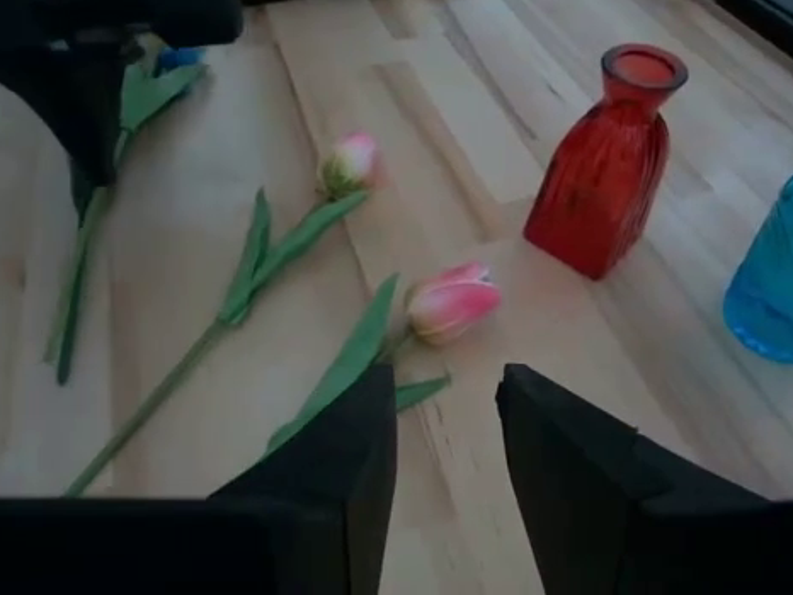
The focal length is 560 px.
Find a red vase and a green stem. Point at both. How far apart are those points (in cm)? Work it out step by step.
Red vase: at (591, 209), depth ≈ 27.9 cm
Green stem: at (171, 383), depth ≈ 26.8 cm
Difference across the image ≈ 22.5 cm
Depth difference = 27.9 - 26.8 = 1.1 cm
Total distance = √(difference across the image² + depth difference²) = √(22.5² + 1.1²) = 22.5 cm
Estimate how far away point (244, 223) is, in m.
0.330
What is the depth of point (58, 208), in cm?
33.9
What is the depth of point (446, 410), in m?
0.258
